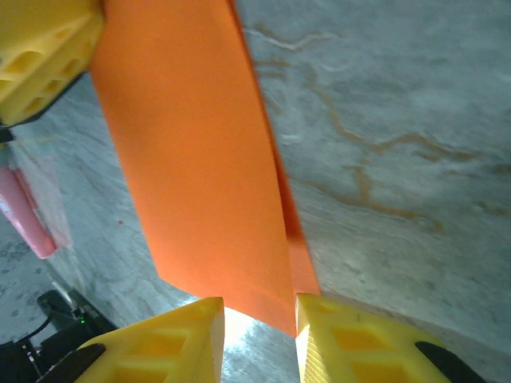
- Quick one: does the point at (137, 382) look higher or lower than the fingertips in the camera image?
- lower
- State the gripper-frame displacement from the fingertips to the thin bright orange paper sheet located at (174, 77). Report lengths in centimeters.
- 2.8 centimetres to the left, 6.2 centimetres up and 3.9 centimetres forward
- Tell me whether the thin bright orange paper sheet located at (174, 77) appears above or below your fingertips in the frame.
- above
